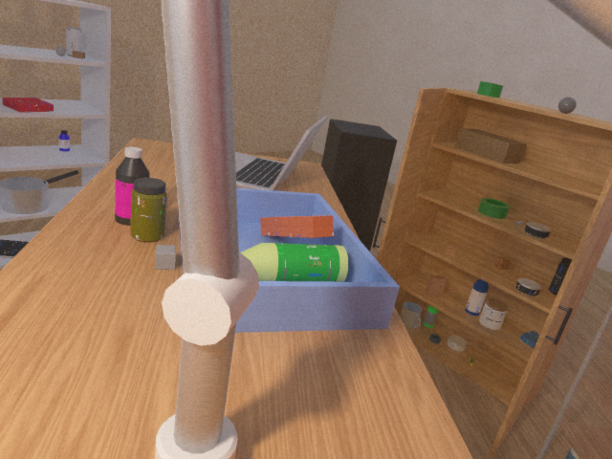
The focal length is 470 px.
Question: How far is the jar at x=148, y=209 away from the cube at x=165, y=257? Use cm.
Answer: 11.0

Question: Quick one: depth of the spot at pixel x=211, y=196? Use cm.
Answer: 33.3

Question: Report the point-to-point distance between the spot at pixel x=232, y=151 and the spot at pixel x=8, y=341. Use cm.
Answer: 42.0

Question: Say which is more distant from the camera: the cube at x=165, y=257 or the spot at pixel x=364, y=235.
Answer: spot at pixel x=364, y=235

